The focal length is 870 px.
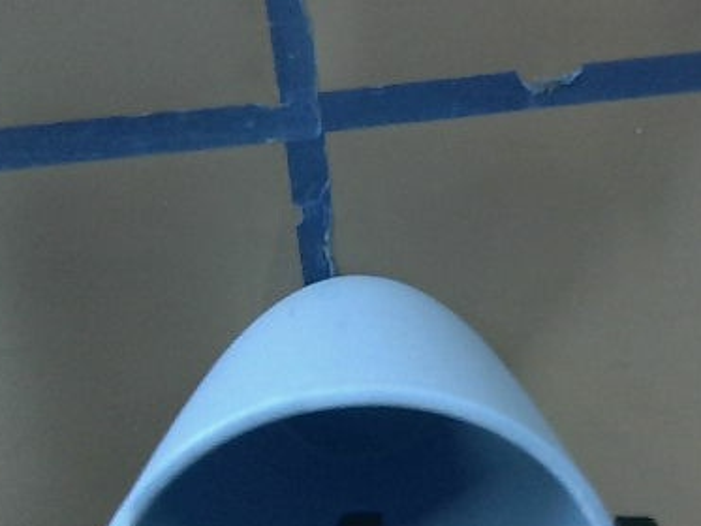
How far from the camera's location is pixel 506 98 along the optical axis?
0.705 ft

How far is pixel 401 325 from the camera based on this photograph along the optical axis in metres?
0.16

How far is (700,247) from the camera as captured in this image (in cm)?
22.5

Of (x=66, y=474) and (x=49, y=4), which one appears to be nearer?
(x=49, y=4)

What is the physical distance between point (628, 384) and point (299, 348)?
0.413 ft

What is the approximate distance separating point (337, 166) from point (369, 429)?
69 mm

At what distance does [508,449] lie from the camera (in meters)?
0.18

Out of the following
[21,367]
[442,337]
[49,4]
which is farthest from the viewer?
[21,367]

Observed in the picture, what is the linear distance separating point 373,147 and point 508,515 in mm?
94

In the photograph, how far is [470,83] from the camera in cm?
21.4

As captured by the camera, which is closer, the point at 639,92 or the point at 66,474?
the point at 639,92

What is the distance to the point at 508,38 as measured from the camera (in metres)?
0.21

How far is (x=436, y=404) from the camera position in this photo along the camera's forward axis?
11.8cm

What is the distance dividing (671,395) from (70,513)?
6.53 inches

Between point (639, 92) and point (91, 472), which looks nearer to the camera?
point (639, 92)

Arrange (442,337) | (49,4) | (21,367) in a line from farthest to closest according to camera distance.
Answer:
(21,367) > (49,4) > (442,337)

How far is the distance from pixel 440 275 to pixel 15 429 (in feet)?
0.38

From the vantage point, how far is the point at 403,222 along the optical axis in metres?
0.22

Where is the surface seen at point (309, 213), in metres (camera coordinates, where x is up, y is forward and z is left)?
(0.013, 0.221, 0.010)

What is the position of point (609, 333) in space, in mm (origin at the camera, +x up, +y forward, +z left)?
(-19, 231, -70)

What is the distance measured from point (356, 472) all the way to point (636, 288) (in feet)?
0.29

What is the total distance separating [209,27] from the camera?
209mm

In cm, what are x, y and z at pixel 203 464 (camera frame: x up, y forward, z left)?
(-4.1, 18.2, 3.0)
